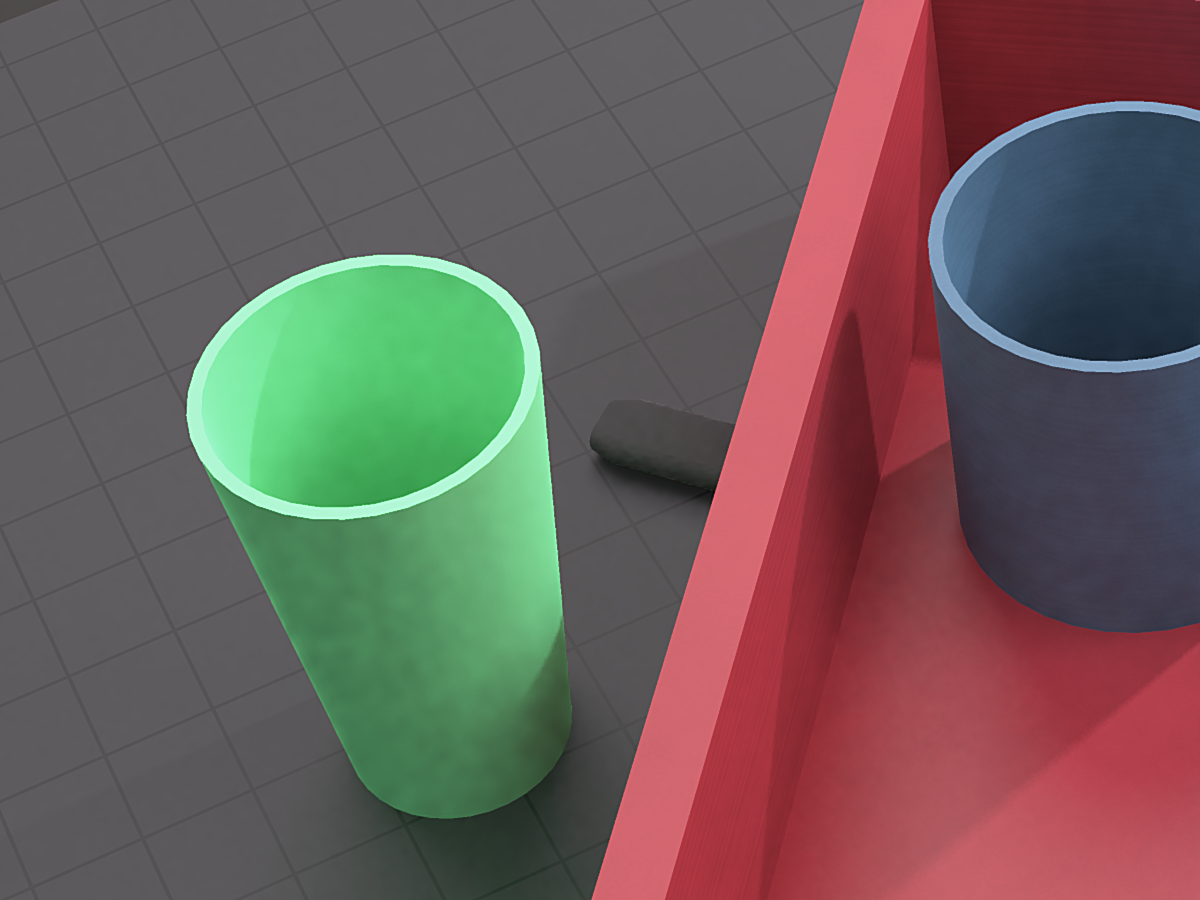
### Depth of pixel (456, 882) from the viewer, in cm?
81.6 centimeters

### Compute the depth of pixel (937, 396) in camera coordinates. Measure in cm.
88.5 centimeters

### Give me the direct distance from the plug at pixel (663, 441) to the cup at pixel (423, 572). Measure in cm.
13.9 centimeters

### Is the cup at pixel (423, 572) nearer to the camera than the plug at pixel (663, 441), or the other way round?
the cup

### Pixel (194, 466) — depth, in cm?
91.0 centimeters

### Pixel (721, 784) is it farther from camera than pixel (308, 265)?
no

